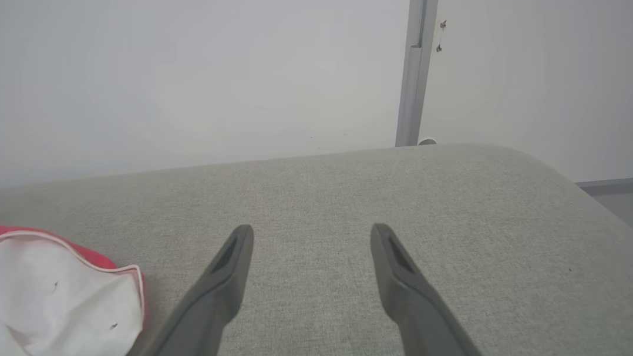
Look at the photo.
more distant: the vertical grey strip or the surface at (495, 197)	the vertical grey strip
the surface at (524, 92) distance from viewpoint	0.620 metres
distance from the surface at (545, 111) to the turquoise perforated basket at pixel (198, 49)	not in the image
lens-to-surface at (360, 194) distance	0.310 metres
